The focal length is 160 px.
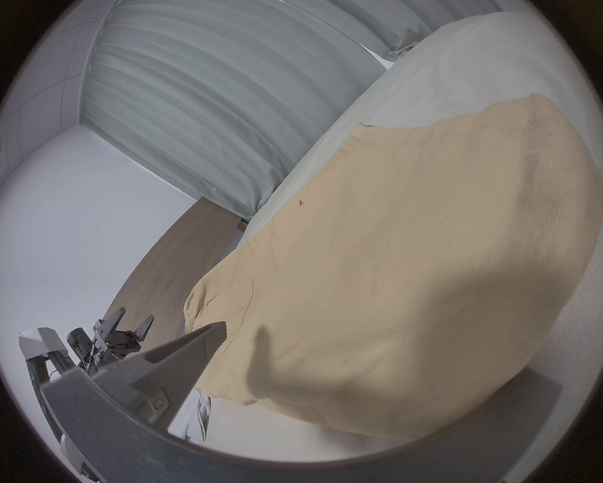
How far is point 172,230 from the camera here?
36.16 inches

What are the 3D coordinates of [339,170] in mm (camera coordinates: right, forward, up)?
(47, 188, 88)

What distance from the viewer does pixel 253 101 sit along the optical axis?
75.4 cm

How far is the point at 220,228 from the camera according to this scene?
3.800 ft

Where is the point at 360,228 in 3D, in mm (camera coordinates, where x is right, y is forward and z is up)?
(42, 110, 10)

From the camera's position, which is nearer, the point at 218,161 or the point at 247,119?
the point at 247,119

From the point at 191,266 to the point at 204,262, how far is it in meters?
0.085

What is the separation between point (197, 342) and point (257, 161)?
113.6cm

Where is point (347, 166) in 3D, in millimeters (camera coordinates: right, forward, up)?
(54, 176, 88)

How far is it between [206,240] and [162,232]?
32.3cm

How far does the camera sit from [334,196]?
0.536 ft

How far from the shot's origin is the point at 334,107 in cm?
75.3

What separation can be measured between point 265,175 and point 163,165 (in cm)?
89.3

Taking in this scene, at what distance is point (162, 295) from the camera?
69.1cm

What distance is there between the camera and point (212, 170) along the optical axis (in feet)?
3.546

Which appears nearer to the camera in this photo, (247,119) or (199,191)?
(247,119)

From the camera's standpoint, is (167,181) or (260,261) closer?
(260,261)

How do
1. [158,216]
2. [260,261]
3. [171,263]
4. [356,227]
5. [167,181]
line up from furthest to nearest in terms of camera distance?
1. [167,181]
2. [158,216]
3. [171,263]
4. [260,261]
5. [356,227]

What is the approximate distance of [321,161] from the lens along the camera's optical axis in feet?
1.302

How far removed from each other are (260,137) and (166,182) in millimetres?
934

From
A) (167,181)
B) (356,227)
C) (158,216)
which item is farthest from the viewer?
(167,181)

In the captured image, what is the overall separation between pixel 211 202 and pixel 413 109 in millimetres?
1418

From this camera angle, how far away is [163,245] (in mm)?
836
